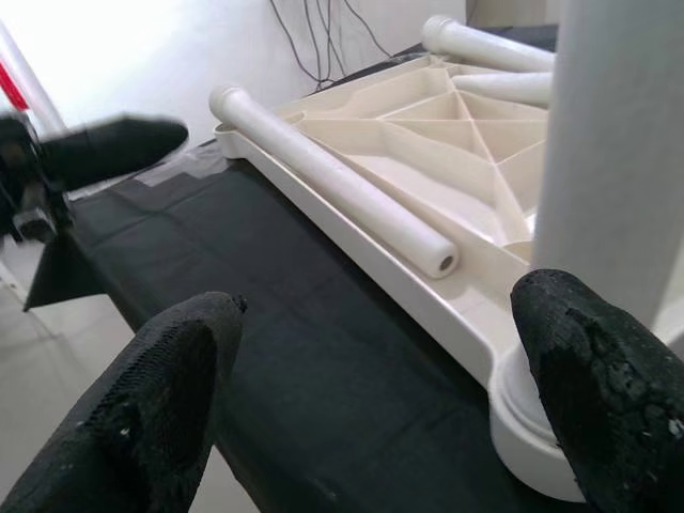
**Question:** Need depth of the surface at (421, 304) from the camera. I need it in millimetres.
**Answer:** about 231 millimetres

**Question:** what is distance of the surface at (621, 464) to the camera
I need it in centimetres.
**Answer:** about 6 centimetres

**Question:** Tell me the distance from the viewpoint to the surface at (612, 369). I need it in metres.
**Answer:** about 0.06 metres

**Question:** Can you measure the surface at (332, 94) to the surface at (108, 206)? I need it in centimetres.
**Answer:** about 30 centimetres

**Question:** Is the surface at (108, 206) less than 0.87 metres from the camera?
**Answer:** yes

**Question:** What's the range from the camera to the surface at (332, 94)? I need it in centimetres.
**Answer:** about 53 centimetres

